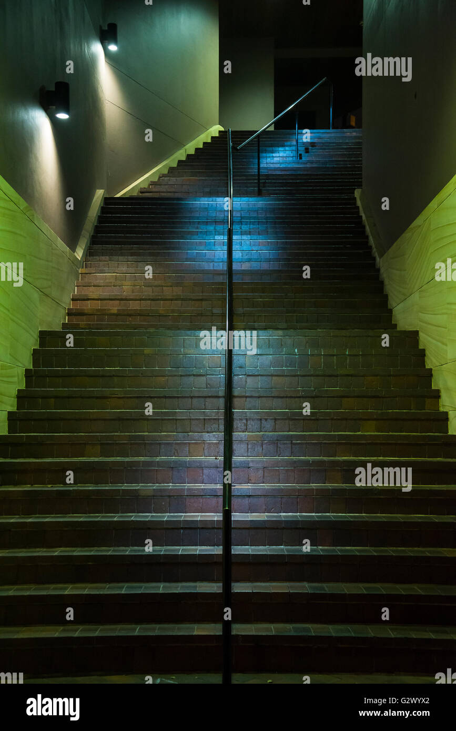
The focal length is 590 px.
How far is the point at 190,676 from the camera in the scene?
2.97 metres

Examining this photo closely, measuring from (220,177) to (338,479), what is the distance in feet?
24.2

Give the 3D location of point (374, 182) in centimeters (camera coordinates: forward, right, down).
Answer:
(723, 179, -223)

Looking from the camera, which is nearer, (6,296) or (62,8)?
(6,296)

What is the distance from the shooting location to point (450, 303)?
14.3 feet

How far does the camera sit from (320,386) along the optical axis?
15.7 ft

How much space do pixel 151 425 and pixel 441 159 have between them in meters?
3.06

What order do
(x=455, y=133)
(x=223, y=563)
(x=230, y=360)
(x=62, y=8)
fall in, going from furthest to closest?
(x=62, y=8), (x=455, y=133), (x=230, y=360), (x=223, y=563)

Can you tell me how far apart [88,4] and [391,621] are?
8238 mm

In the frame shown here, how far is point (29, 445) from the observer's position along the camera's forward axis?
166 inches

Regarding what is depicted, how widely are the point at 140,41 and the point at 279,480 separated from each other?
30.7 ft

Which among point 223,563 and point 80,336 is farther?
point 80,336

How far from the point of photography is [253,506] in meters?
3.80

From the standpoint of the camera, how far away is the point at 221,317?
19.4ft

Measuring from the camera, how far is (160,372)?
4.86m

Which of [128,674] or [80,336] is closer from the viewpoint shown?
[128,674]

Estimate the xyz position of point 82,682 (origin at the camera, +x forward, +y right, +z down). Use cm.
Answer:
(287, -71, 154)

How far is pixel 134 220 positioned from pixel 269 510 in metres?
5.55

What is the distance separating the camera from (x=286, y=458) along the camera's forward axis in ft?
13.3

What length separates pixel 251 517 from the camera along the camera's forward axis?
3689 mm

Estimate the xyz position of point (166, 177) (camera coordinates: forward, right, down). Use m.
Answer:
(10.30, -1.07, -3.27)

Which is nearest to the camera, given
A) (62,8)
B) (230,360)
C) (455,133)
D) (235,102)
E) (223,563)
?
(223,563)

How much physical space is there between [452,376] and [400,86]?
10.7ft
